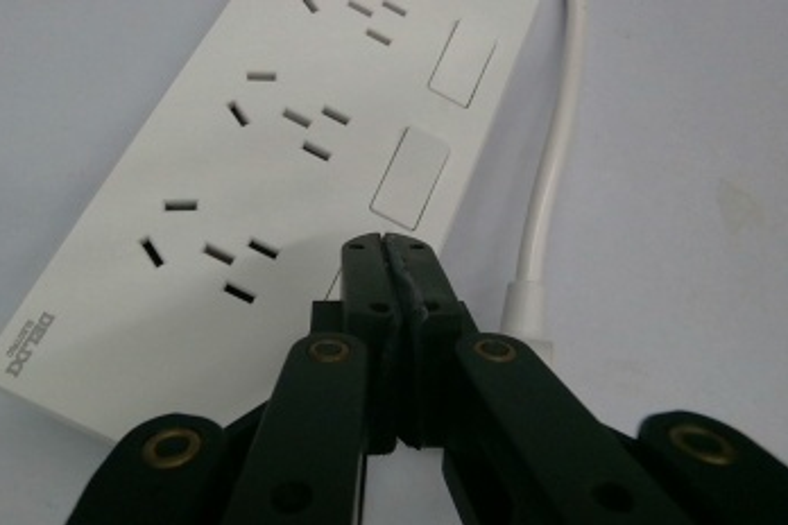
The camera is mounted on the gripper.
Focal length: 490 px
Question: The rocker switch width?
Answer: around 0.6 inches

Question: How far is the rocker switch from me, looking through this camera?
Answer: around 5.4 inches

